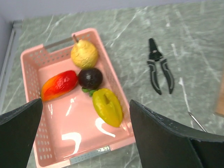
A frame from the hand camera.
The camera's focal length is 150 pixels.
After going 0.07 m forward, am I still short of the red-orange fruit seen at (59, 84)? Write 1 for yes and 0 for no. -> 1
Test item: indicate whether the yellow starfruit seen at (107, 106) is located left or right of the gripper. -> right
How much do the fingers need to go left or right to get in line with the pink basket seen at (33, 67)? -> left 0.162 m
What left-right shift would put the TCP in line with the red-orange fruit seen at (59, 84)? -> left 0.077 m
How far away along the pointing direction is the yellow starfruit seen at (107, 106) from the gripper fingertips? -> ~0.098 m
